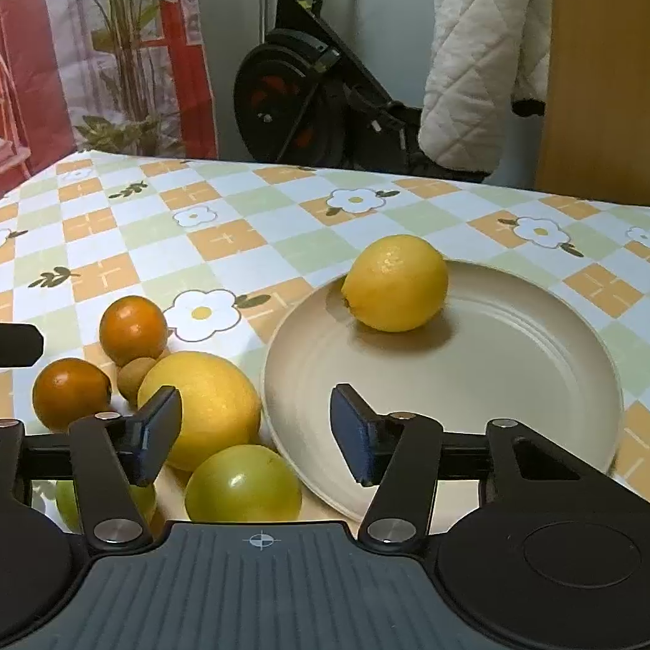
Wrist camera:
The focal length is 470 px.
Seen from behind a backlit sign showing this photo, does the exercise bike near 310,104 appear to the left or right of the orange near 71,388? left
To centre the beige plate near 503,351 in the next shot, should the wrist yaw left or right? right
In a top-to-bottom list of what's in the photo, would the large yellow fruit near 396,284 be placed ahead of the exercise bike near 310,104? no
If you stuck a marker halfway between the orange near 71,388 and the exercise bike near 310,104, which side of the marker would the orange near 71,388 be on, left or right? left
